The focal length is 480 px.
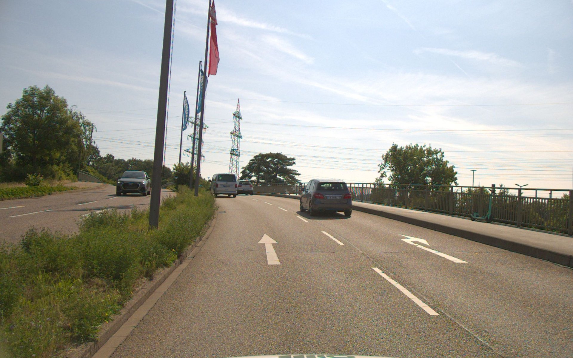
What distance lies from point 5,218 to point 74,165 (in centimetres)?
4603

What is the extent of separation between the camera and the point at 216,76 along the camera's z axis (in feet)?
86.0

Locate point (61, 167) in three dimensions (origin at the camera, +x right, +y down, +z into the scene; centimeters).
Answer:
(-2407, -90, 5053)

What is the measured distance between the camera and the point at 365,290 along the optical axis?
6.67 m

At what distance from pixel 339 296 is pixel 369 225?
1022 centimetres

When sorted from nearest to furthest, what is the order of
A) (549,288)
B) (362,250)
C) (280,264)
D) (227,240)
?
(549,288) < (280,264) < (362,250) < (227,240)

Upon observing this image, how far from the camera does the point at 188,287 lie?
6827 mm

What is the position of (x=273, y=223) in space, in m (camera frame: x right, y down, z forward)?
(-0.61, 1.57, 16.94)

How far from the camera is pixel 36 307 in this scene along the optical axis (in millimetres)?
4532

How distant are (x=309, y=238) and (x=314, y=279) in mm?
5256

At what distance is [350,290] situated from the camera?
22.0ft

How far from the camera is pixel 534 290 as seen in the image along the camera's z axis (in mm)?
6861

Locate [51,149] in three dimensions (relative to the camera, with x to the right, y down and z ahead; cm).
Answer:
(-2047, -213, 4118)

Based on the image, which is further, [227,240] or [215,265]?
[227,240]

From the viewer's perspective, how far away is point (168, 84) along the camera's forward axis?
1104 centimetres

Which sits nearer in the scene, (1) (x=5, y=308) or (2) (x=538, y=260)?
(1) (x=5, y=308)

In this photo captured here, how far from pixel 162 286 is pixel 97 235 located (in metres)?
1.33

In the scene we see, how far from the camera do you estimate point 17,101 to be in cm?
4064

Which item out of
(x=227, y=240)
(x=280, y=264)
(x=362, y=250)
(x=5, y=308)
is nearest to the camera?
(x=5, y=308)

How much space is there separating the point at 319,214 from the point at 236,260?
35.9 ft

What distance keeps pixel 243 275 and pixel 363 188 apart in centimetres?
2583

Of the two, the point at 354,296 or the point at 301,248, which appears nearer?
the point at 354,296

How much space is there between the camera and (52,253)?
236 inches
